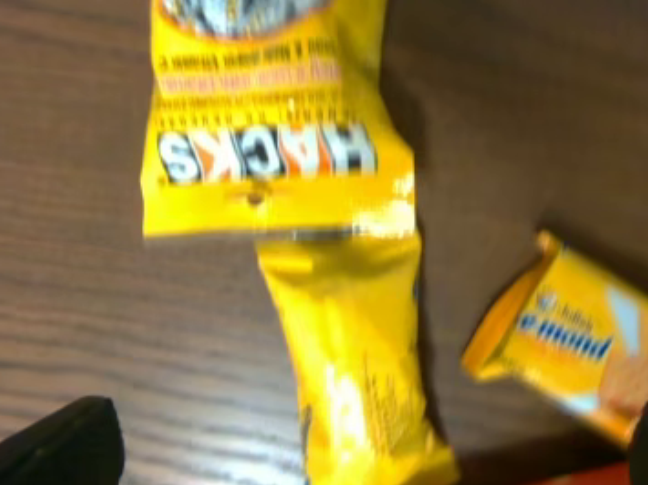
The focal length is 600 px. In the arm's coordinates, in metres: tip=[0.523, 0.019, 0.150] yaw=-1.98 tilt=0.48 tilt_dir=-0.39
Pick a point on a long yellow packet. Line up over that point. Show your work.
Long yellow packet: at (358, 367)
Where the gripper would land: (371, 318)
Offset right in the image: about -0.004 m
Offset up in the image: about -0.018 m
Image right, in the arm's axes = (cos(yaw), sin(yaw)) = (cos(-1.98), sin(-1.98)) = (-0.398, -0.917)
Image up, in the arm's axes = (-sin(yaw), cos(yaw)) = (0.917, -0.398)
Move = offset right * image right + offset up * image up = -0.004 * (-0.398, -0.917) + (-0.018) * (0.917, -0.398) = (-0.015, 0.011) m
Target = tip + move = (0.523, 0.019) + (-0.015, 0.011) = (0.508, 0.030) m
Distance to move = sqrt((-0.015)^2 + 0.011^2) = 0.019 m
Lined up to begin with (within 0.02 m)? 0.019 < 0.02, so yes
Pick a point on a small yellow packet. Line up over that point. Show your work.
Small yellow packet: at (585, 338)
Where the gripper would land: (371, 318)
Offset right in the image: about 0.082 m
Offset up in the image: about -0.008 m
Image right, in the arm's axes = (cos(yaw), sin(yaw)) = (cos(-1.98), sin(-1.98)) = (-0.398, -0.917)
Image up, in the arm's axes = (-sin(yaw), cos(yaw)) = (0.917, -0.398)
Move = offset right * image right + offset up * image up = 0.082 * (-0.398, -0.917) + (-0.008) * (0.917, -0.398) = (-0.040, -0.072) m
Target = tip + move = (0.523, 0.019) + (-0.040, -0.072) = (0.483, -0.053) m
Distance to move = sqrt((-0.040)^2 + (-0.072)^2) = 0.082 m
Lined up to begin with (within 0.02 m)? 0.082 >= 0.02, so no
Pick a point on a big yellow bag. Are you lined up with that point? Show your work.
Big yellow bag: at (269, 55)
Where the gripper would land: (371, 318)
Offset right in the image: about -0.039 m
Offset up in the image: about 0.097 m
Image right, in the arm's axes = (cos(yaw), sin(yaw)) = (cos(-1.98), sin(-1.98)) = (-0.398, -0.917)
Image up, in the arm's axes = (-sin(yaw), cos(yaw)) = (0.917, -0.398)
Move = offset right * image right + offset up * image up = -0.039 * (-0.398, -0.917) + 0.097 * (0.917, -0.398) = (0.104, -0.003) m
Target = tip + move = (0.523, 0.019) + (0.104, -0.003) = (0.627, 0.016) m
Distance to move = sqrt(0.104^2 + (-0.003)^2) = 0.104 m
Lined up (within 0.02 m)? 0.104 >= 0.02, so no
